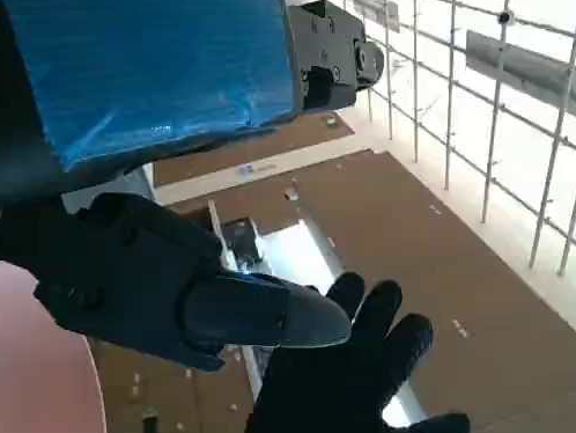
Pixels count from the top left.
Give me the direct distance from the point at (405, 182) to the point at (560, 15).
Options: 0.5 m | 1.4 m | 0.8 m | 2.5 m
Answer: 1.4 m
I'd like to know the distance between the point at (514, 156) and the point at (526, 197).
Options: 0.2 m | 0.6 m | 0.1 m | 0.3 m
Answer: 0.3 m
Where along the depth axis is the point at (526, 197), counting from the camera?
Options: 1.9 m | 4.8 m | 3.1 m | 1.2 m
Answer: 3.1 m
